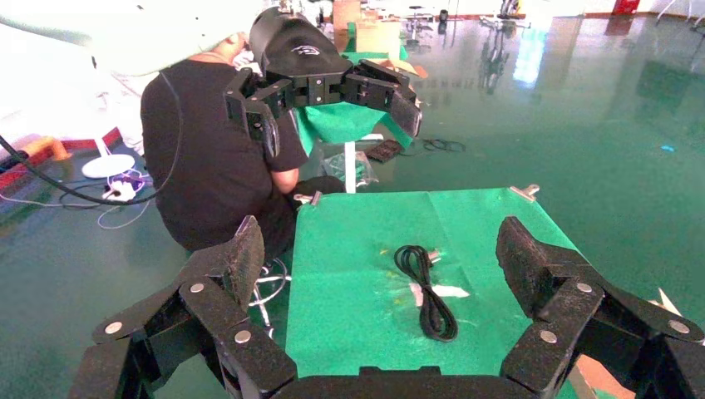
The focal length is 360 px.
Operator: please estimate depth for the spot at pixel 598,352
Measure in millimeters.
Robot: It's about 96 millimeters away.
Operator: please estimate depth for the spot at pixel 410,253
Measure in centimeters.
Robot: 74.0 centimeters, roughly.
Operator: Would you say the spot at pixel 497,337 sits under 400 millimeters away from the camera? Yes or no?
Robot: No
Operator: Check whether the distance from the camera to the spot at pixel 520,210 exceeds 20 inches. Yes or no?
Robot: Yes
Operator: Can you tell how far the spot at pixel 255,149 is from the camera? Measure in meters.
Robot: Estimated at 0.886 meters.
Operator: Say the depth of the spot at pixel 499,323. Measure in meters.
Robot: Around 0.599 meters.
